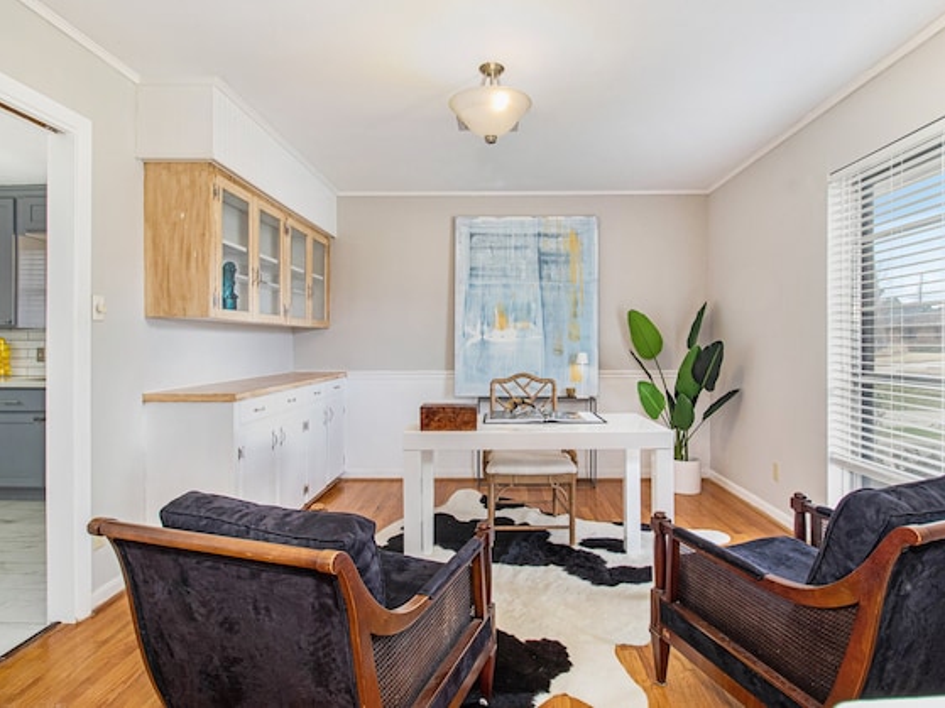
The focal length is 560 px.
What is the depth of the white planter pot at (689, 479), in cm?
436.3
